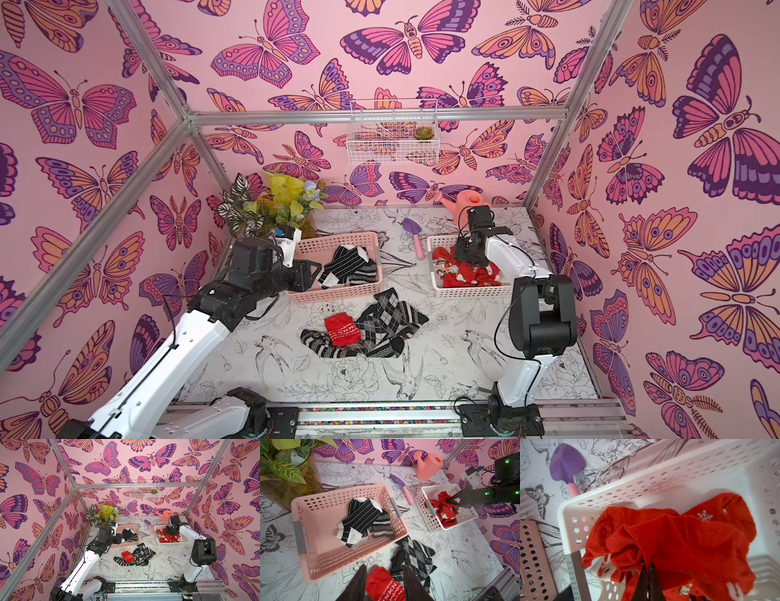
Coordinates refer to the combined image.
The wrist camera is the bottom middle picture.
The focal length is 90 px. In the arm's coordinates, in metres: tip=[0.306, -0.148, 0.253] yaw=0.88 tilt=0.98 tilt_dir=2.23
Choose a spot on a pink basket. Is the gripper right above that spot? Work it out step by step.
Pink basket: pixel (339, 495)
Where the gripper would land: (363, 569)
Gap right in the image: about -0.108 m
Gap up in the image: about 0.207 m
Image right, in the arm's axes = (cos(yaw), sin(yaw)) = (cos(0.88), sin(0.88)) = (0.637, 0.771)
Image up, in the arm's axes = (-sin(yaw), cos(yaw)) = (-0.771, 0.637)
Move = gap right * image right + gap up * image up = -0.108 * (0.637, 0.771) + 0.207 * (-0.771, 0.637) = (-0.228, 0.049) m
New position = tip + move = (0.306, -0.148) + (-0.228, 0.049) = (0.078, -0.099) m
Length of the move = sqrt((-0.228)^2 + 0.049^2) = 0.233 m
Lined up (within 0.02 m)? 0.233 >= 0.02, so no
